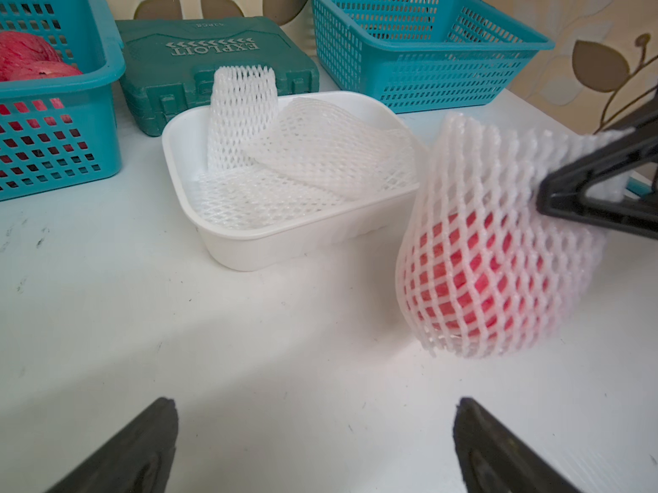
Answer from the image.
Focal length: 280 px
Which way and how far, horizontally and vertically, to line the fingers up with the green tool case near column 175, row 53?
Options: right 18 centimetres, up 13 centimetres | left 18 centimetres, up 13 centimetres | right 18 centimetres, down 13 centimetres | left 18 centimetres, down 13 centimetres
left 18 centimetres, up 13 centimetres
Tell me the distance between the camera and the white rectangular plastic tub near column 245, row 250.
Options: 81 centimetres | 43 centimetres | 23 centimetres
23 centimetres
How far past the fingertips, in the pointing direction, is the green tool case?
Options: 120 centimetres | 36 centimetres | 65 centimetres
36 centimetres
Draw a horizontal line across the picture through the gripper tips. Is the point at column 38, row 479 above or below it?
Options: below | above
below
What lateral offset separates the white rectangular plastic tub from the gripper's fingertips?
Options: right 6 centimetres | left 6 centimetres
left 6 centimetres
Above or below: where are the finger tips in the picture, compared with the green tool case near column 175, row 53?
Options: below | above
below
